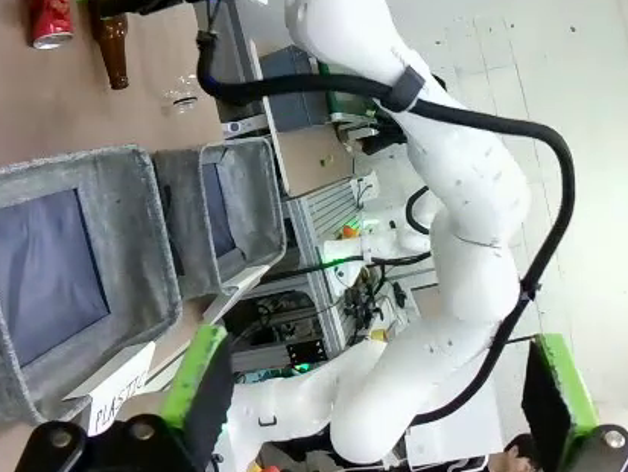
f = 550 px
> closest to cam between pixel <236, 216> and pixel <467, 57>?
pixel <236, 216>
> closest to cam between pixel <399, 63> and pixel <342, 177>?
pixel <399, 63>
> closest to cam between pixel <202, 125> and pixel <361, 439>?
pixel <361, 439>
> Can you tell how far pixel <449, 122> is from the camera (m)?
0.506 metres
> How distant is pixel <202, 125> from pixel <342, 177> (m)?
1.796 metres
